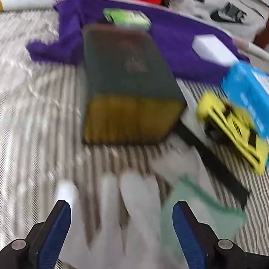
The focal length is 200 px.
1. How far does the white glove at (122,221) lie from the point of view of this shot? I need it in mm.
146 mm.
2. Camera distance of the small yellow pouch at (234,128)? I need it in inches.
8.2 in.
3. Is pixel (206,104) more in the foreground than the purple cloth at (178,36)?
Yes.
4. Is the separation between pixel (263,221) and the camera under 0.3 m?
Yes.
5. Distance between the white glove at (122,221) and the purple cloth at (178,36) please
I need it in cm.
37.1 cm.
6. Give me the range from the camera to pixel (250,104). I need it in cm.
24.7 cm.
